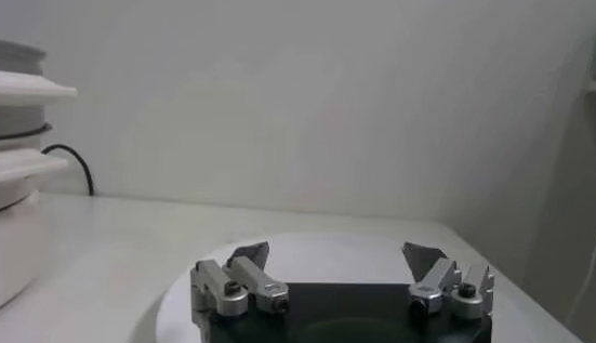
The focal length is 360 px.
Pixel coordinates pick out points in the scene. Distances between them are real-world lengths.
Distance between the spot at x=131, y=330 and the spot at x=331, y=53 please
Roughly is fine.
466 mm
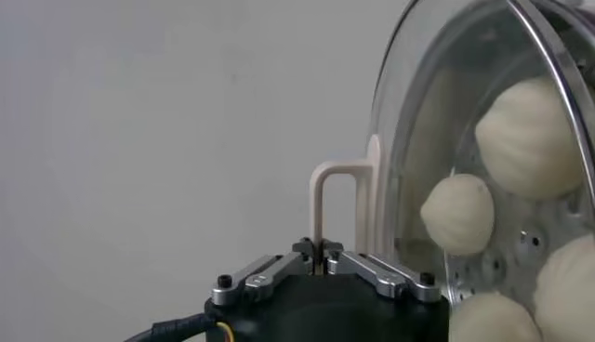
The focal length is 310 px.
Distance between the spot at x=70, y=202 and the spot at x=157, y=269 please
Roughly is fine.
202 mm
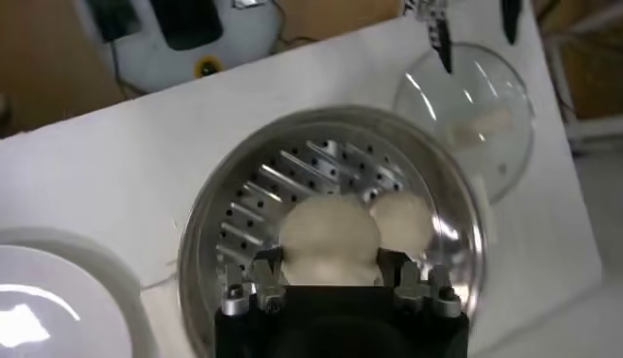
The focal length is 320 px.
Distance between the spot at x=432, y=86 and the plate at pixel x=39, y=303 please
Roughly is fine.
666 mm
